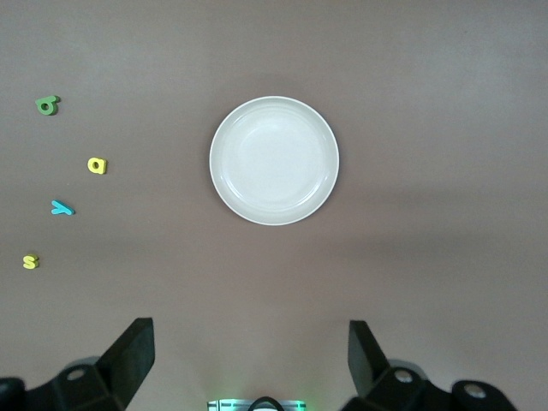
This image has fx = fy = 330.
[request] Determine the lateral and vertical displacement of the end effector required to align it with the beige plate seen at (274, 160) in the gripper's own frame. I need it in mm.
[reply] Right: 12 mm / up: 90 mm
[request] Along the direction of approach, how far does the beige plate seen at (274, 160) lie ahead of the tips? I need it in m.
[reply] 0.374 m
